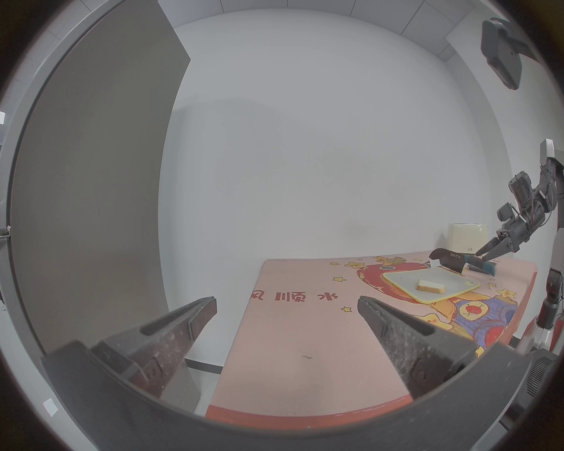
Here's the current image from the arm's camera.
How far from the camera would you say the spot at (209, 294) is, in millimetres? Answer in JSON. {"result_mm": 645}
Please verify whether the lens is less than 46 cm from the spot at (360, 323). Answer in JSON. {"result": true}
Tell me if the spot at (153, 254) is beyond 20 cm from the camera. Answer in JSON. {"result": true}
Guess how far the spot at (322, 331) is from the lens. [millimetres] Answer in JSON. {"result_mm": 204}
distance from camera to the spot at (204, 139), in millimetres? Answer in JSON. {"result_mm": 628}
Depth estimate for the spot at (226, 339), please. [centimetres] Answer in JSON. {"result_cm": 65}
